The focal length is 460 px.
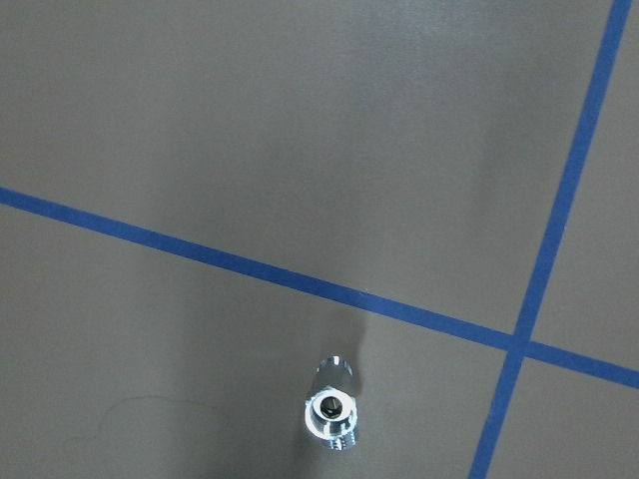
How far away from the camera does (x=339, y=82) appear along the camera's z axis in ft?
0.876

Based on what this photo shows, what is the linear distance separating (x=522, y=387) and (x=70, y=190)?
296 mm

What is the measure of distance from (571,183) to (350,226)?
0.418ft

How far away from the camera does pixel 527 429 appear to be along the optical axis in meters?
0.270

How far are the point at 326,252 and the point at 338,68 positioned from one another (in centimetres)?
10.8

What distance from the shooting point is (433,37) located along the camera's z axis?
262mm

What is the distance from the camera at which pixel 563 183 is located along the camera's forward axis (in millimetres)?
262

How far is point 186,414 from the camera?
284mm

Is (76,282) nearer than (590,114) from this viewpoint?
No

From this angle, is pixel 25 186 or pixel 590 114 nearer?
pixel 590 114

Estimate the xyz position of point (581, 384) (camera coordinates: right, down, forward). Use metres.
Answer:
(0.152, 0.085, 0.267)

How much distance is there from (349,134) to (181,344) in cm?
16.3

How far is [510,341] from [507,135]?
119 millimetres

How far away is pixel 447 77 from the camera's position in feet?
0.861

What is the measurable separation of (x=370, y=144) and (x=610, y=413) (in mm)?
210

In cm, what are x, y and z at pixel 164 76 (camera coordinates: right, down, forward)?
(-9.2, -9.6, 27.4)

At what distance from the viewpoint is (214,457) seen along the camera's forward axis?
0.285 metres

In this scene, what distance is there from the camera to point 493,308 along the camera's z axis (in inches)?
10.55

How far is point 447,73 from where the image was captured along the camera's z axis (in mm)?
262

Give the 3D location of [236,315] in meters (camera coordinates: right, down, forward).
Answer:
(-0.051, 0.047, 0.279)
